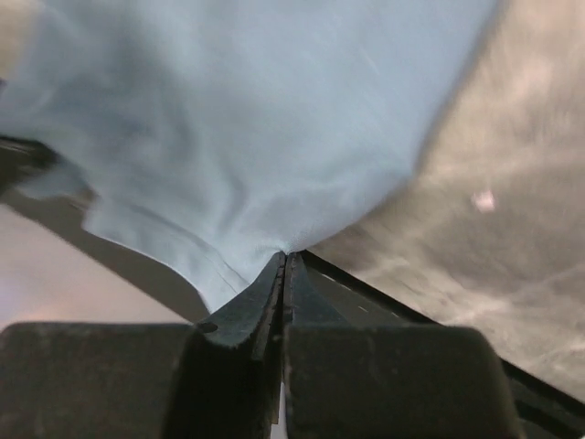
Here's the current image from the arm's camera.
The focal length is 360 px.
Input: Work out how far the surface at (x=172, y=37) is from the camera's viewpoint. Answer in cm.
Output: around 18 cm
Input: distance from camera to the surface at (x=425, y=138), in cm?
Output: around 15 cm
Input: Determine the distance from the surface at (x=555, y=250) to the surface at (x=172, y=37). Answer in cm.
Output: around 20 cm
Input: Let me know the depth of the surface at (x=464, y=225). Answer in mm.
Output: around 161 mm
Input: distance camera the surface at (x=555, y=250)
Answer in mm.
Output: around 148 mm
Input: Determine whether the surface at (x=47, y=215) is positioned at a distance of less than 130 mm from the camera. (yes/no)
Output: no
